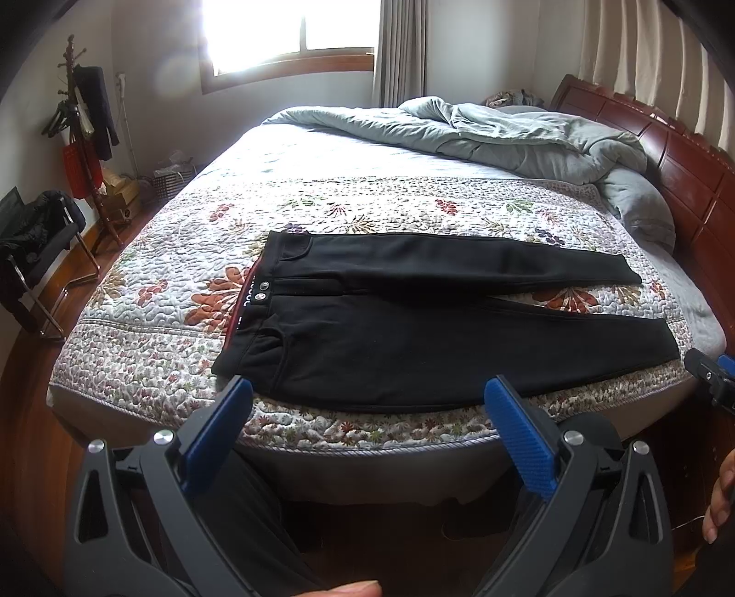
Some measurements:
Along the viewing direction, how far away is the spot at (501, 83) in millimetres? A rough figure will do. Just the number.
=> 1574
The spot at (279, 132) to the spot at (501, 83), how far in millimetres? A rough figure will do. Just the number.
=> 1785
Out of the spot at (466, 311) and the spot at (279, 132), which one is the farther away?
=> spot at (279, 132)
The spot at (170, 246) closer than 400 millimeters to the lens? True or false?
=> false
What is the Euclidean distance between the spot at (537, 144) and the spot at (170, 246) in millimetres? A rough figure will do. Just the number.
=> 1217
